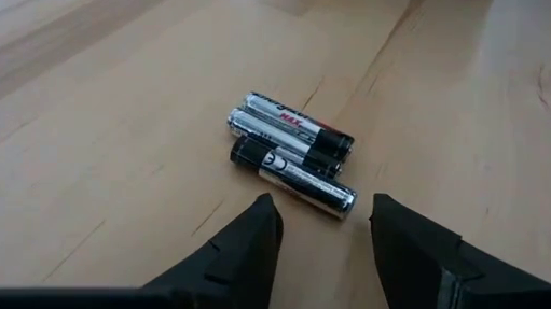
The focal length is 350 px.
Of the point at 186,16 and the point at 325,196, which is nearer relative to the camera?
the point at 325,196

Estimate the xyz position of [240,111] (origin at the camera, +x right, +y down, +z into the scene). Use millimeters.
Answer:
(-12, -15, 121)

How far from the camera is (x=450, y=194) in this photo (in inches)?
4.20

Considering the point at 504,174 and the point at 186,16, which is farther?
the point at 186,16

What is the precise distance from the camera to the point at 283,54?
0.504 ft

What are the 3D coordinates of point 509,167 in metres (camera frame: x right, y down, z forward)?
(0.079, 0.004, 0.114)

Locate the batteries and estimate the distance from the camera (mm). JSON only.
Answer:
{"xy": [290, 157], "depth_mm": 109}

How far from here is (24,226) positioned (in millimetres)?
98

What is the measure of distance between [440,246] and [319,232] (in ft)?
0.11

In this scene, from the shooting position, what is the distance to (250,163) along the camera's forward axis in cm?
11.0

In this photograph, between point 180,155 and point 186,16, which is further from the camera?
point 186,16

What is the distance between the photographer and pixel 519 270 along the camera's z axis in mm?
60

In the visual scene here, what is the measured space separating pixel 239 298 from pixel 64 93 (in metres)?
0.11

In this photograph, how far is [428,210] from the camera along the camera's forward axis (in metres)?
0.10

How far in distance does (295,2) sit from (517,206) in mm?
137

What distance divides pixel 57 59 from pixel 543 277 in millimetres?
181

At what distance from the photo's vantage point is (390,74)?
0.14m

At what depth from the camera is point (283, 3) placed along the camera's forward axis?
7.03 inches
